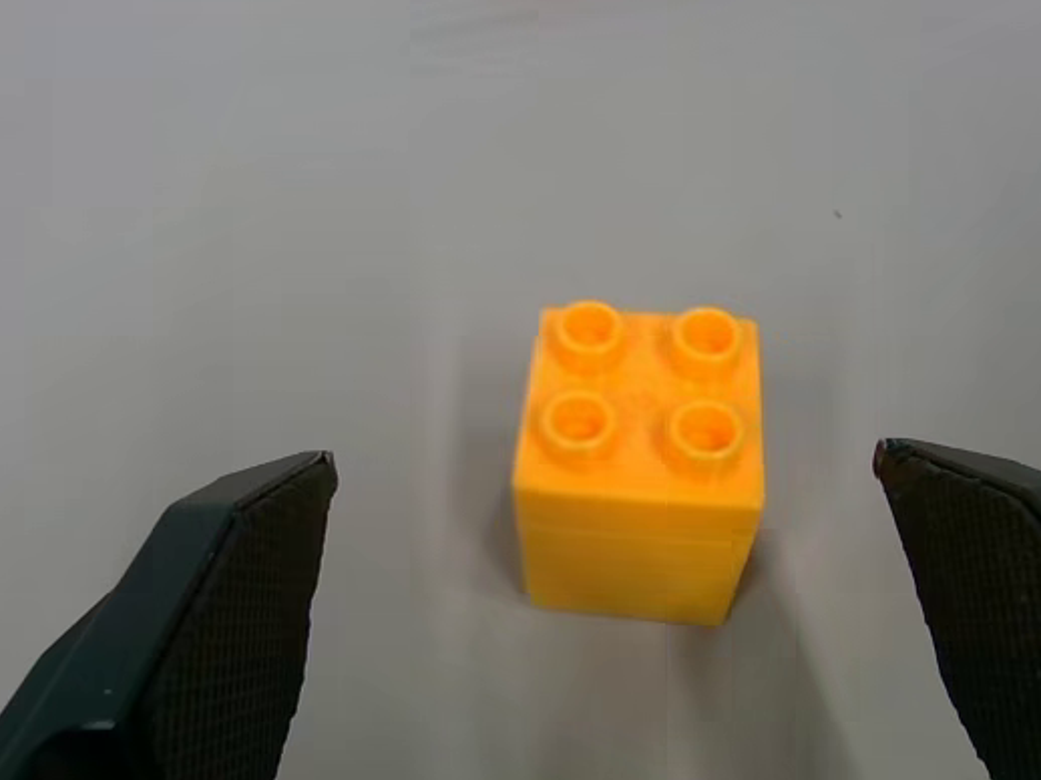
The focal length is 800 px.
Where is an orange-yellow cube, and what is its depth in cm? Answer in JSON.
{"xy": [640, 483], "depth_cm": 10.6}
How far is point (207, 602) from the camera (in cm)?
6.4
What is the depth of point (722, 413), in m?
0.108
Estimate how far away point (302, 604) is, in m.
0.088
